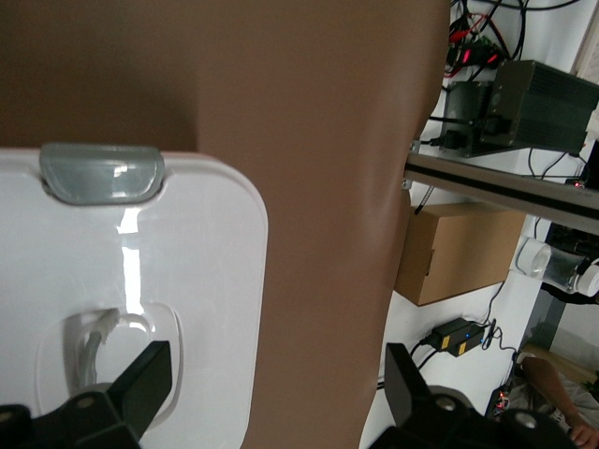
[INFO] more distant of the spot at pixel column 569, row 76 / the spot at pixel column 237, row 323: The spot at pixel column 569, row 76.
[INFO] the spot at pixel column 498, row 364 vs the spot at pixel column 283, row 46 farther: The spot at pixel column 498, row 364.
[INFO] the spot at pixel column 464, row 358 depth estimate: 37.5 inches.
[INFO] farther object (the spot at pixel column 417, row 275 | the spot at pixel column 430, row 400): The spot at pixel column 417, row 275.
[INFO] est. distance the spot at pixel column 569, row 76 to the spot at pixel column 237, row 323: 24.7 inches.
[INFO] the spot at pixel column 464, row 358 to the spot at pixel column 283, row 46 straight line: 35.2 inches.
